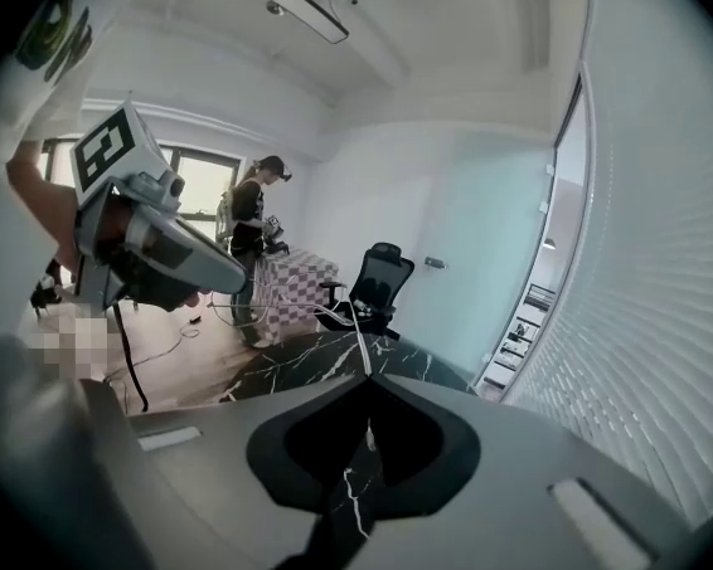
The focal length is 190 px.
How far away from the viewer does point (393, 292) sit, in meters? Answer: 1.68
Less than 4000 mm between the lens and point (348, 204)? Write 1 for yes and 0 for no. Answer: 1
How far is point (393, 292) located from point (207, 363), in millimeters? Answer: 1669
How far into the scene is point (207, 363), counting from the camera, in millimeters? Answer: 1232
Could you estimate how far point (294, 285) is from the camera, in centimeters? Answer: 161
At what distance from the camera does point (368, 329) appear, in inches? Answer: 61
